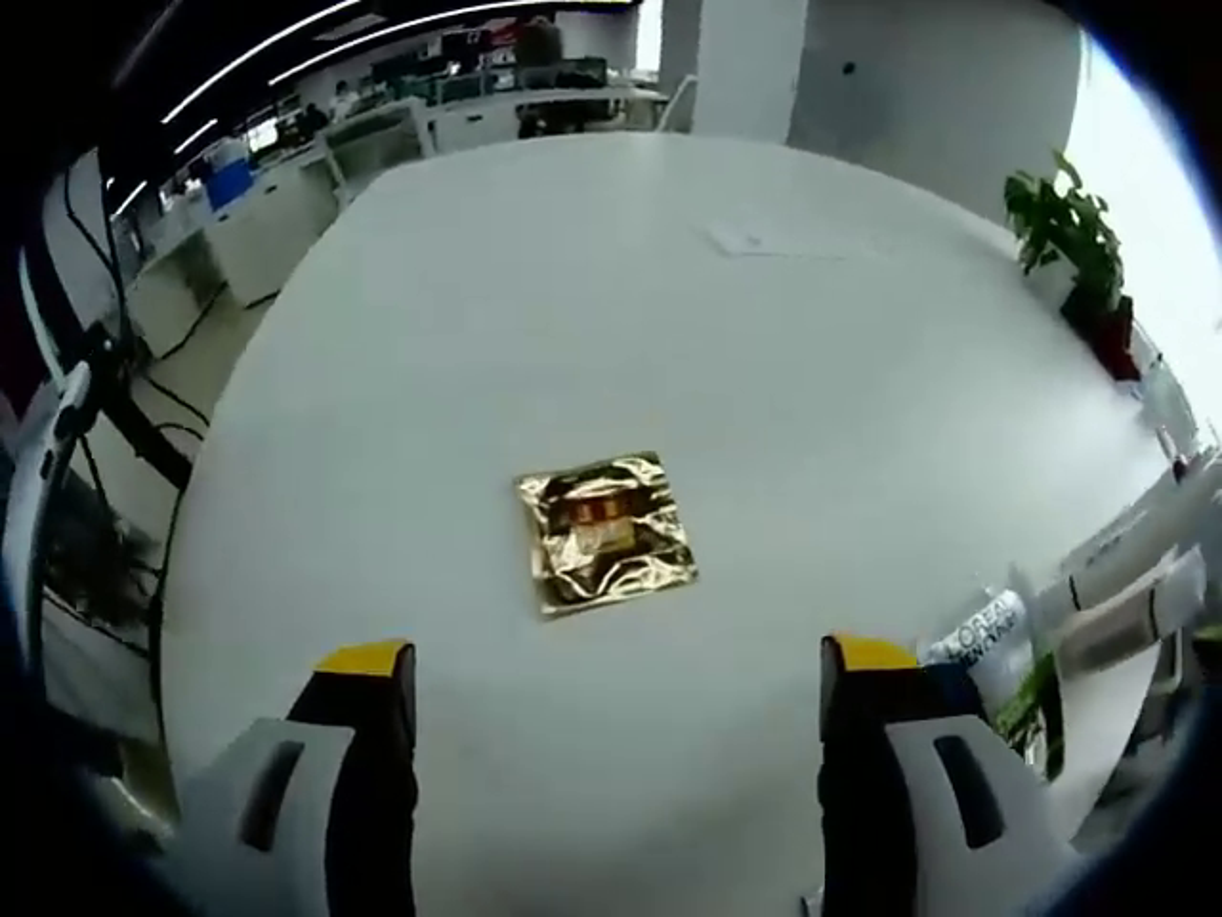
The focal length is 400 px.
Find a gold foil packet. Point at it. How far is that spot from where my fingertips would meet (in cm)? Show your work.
Where the fingertips would meet: at (611, 613), depth: about 12.4 cm
Gold foil packet: at (604, 516), depth: about 16.9 cm
Forward = object depth - fingertip depth = 16.9 - 12.4 = 4.5 cm
Right of the fingertips: about -0.4 cm
Down from the fingertips: about -2.5 cm
Total distance = sqrt(forward^2 + right^2 + down^2) = sqrt(4.5^2 + (-0.4)^2 + (-2.5)^2) = 5.2 cm
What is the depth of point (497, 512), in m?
0.169
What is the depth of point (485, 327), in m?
0.241
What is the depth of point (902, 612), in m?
0.141
